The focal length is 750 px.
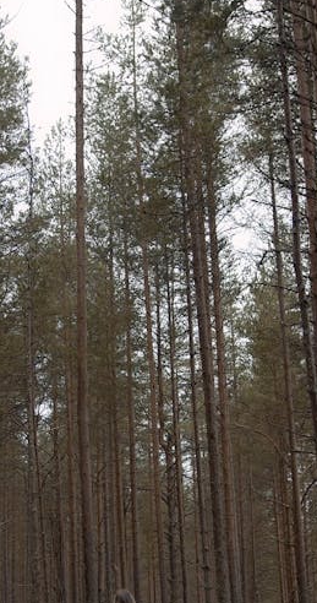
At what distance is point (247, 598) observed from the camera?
102ft

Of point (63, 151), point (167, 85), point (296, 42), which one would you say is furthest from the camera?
point (63, 151)

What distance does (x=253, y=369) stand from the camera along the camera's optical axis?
70.2 ft

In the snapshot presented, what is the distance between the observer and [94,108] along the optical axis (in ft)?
63.4

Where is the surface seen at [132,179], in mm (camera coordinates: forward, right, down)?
(16835, -577, -2642)

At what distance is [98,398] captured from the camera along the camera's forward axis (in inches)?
870

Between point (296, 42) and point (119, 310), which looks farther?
point (119, 310)

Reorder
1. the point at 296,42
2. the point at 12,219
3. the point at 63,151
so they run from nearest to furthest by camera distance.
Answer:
1. the point at 296,42
2. the point at 12,219
3. the point at 63,151

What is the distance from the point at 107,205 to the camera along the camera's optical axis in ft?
67.8

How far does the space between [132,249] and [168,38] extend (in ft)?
24.2

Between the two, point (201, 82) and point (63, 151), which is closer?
point (201, 82)

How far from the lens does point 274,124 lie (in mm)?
11591

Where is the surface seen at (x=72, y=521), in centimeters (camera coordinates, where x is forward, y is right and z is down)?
(2115, -246, 634)

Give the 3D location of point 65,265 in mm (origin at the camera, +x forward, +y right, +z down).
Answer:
(20451, -2523, -961)

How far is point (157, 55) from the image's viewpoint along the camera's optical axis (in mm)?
16151

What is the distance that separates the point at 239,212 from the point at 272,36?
20.1 ft

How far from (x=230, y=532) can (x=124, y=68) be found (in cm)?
1228

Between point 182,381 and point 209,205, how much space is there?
1144 cm

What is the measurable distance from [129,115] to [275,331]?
21.8ft

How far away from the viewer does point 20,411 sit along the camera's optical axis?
68.4ft

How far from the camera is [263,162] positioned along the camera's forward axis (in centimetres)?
1663

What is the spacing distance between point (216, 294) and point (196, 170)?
6.01 metres

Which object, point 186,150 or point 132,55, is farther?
point 132,55
